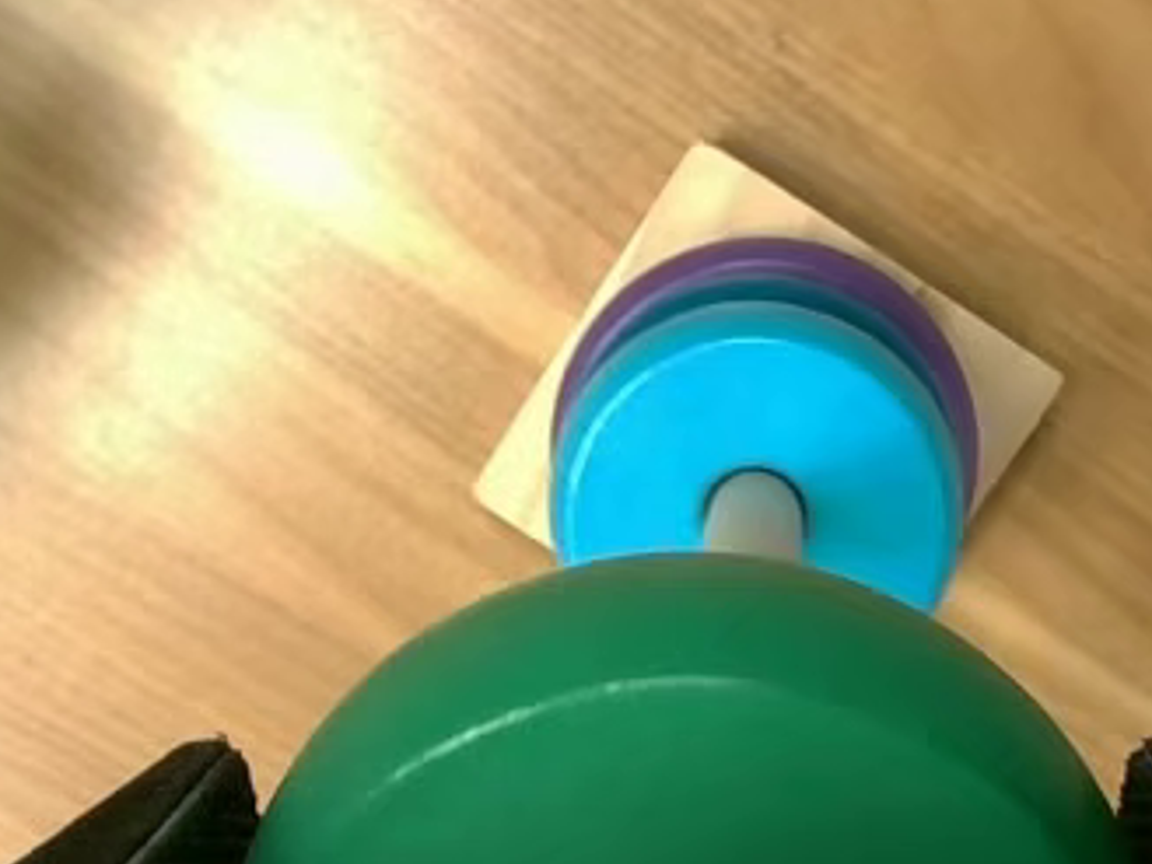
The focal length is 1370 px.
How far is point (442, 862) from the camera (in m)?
0.08
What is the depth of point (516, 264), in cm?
28.1
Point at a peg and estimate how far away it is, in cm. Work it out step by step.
Location: (754, 512)
Opposite edges: (708, 507), (802, 519)
Apparent span = sqrt((802 - 708)**2 + (519 - 507)**2) = 95 px
True span ~ 1.4 cm
Distance = focal length * true span / apparent span = 1370 * 1.4 / 95 = 20.2 cm
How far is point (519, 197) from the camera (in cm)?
27.9
